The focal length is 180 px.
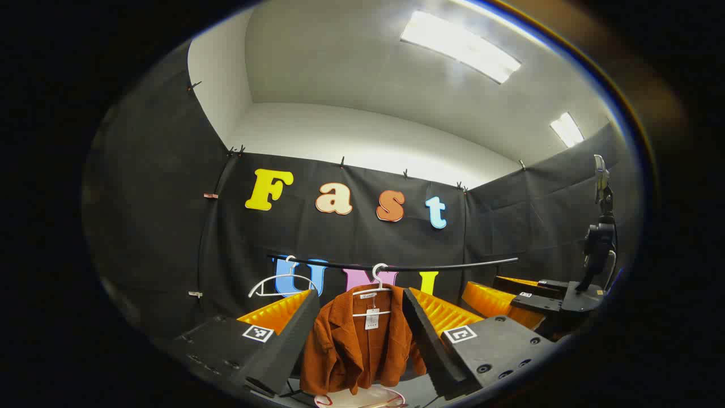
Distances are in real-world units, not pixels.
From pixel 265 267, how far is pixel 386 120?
240.4cm

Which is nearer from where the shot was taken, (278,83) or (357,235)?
(357,235)

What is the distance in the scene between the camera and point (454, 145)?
2247 millimetres

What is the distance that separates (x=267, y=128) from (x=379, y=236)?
2.139 m

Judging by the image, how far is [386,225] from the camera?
1.153 metres

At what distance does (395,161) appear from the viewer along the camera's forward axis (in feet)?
6.685

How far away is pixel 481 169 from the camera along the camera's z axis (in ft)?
7.133

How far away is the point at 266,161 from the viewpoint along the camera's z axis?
1191 millimetres

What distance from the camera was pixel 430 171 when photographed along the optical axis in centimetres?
201.5

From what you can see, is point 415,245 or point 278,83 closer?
point 415,245

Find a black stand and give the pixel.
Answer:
(600, 238)

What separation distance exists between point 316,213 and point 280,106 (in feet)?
7.448

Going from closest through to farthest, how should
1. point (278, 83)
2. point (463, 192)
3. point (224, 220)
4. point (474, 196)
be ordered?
1. point (224, 220)
2. point (474, 196)
3. point (463, 192)
4. point (278, 83)

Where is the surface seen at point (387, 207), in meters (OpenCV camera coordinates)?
(0.168, 0.003, 1.207)

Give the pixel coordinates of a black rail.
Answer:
(396, 265)

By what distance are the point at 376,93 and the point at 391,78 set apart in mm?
346

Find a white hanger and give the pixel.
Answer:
(374, 271)

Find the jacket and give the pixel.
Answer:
(356, 340)

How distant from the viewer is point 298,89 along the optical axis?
1.980m

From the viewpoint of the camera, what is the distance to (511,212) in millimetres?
867

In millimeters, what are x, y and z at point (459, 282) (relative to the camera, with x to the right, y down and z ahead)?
(660, 586, 1006)
